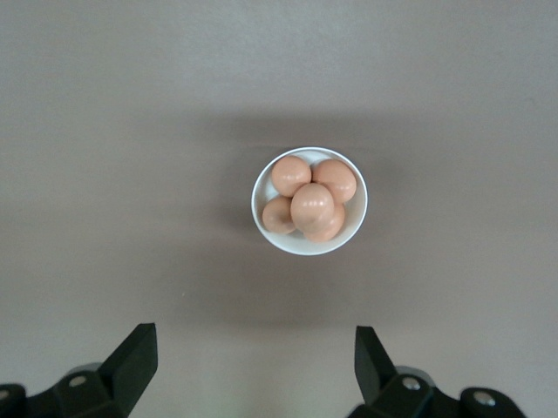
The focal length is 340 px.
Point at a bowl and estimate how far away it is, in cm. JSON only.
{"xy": [293, 243], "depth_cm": 37.4}
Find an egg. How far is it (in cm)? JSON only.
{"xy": [291, 173], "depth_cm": 33.2}
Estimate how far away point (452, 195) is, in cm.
39.6
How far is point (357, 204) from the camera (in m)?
0.362
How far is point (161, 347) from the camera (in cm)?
47.9
